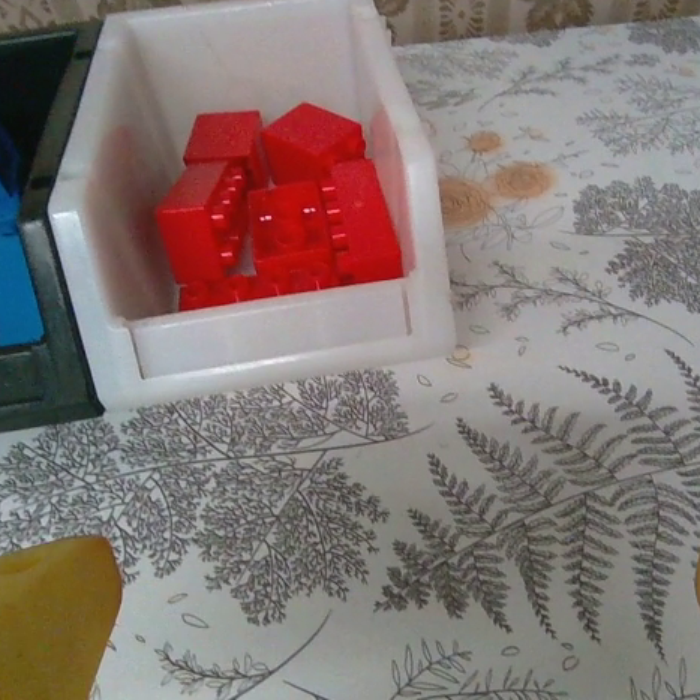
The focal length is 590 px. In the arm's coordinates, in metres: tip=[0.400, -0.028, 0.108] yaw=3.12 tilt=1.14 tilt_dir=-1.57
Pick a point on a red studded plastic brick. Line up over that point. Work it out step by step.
Red studded plastic brick: pixel (203, 216)
Going straight down, the gripper lands at: (425, 679)
Error right in the picture: about -0.076 m
Error up in the picture: about 0.145 m
Picture right, in the arm's axes = (cos(yaw), sin(yaw)) = (cos(3.12), sin(3.12)) = (-1.000, 0.022)
Picture up, in the arm's axes = (-sin(yaw), cos(yaw)) = (-0.022, -1.000)
Move = error right * picture right + error up * picture up = -0.076 * (-1.000, 0.022) + 0.145 * (-0.022, -1.000) = (0.073, -0.147) m
New position = tip + move = (0.400, -0.028) + (0.073, -0.147) = (0.473, -0.175) m
Distance to move = sqrt(0.073^2 + (-0.147)^2) = 0.164 m
Already lined up (within 0.02 m)? 0.164 >= 0.02, so no
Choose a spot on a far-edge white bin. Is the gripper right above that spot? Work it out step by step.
Far-edge white bin: pixel (269, 54)
Going straight down, the gripper lands at: (425, 679)
Error right in the picture: about -0.062 m
Error up in the picture: about 0.252 m
Picture right, in the arm's axes = (cos(yaw), sin(yaw)) = (cos(3.12), sin(3.12)) = (-1.000, 0.022)
Picture up, in the arm's axes = (-sin(yaw), cos(yaw)) = (-0.022, -1.000)
Move = error right * picture right + error up * picture up = -0.062 * (-1.000, 0.022) + 0.252 * (-0.022, -1.000) = (0.056, -0.253) m
New position = tip + move = (0.400, -0.028) + (0.056, -0.253) = (0.456, -0.281) m
Distance to move = sqrt(0.056^2 + (-0.253)^2) = 0.259 m
Lined up (within 0.02 m)? 0.259 >= 0.02, so no
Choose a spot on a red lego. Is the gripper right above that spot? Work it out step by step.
Red lego: pixel (312, 138)
Going straight down, the gripper lands at: (425, 679)
Error right in the picture: about -0.043 m
Error up in the picture: about 0.213 m
Picture right, in the arm's axes = (cos(yaw), sin(yaw)) = (cos(3.12), sin(3.12)) = (-1.000, 0.022)
Picture up, in the arm's axes = (-sin(yaw), cos(yaw)) = (-0.022, -1.000)
Move = error right * picture right + error up * picture up = -0.043 * (-1.000, 0.022) + 0.213 * (-0.022, -1.000) = (0.038, -0.214) m
New position = tip + move = (0.400, -0.028) + (0.038, -0.214) = (0.438, -0.242) m
Distance to move = sqrt(0.038^2 + (-0.214)^2) = 0.217 m
Lined up (within 0.02 m)? 0.217 >= 0.02, so no
